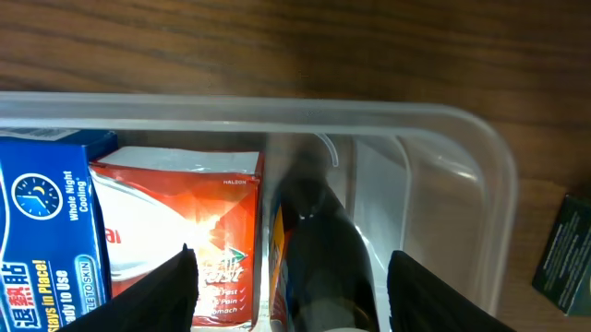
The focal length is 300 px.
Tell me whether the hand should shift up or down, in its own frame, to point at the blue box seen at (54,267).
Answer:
down
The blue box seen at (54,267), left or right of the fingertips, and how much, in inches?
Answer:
left 4.0 in
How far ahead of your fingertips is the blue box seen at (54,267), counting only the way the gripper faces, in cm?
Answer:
2.4 cm
